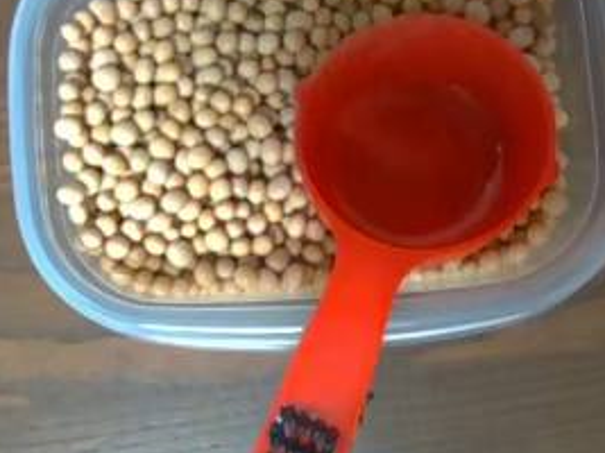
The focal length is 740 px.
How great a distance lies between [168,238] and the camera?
8.08 inches

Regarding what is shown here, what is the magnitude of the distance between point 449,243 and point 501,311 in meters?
0.021

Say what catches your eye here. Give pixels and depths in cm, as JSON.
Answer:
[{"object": "red scoop", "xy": [395, 198], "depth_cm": 19.5}, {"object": "scoop handle", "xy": [304, 433], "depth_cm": 17.3}]

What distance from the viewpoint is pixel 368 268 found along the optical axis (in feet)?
0.589

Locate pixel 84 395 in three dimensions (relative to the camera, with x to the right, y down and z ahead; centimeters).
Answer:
(-7.9, 6.1, 25.7)

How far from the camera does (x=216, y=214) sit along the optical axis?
0.673 feet

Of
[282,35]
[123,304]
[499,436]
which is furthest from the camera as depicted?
[499,436]

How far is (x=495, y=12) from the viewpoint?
8.31 inches

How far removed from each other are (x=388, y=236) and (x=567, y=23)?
0.247 feet

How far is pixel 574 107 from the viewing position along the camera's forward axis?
20.2cm

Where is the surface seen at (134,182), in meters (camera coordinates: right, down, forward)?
(-0.047, -0.012, 0.203)

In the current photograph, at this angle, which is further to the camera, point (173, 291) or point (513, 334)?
point (513, 334)

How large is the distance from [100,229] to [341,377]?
0.077m

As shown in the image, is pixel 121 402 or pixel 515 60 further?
pixel 121 402

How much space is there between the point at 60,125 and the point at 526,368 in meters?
0.169

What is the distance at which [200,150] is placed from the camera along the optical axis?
205mm

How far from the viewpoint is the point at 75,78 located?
20.2 centimetres

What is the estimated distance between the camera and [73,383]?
0.257 meters
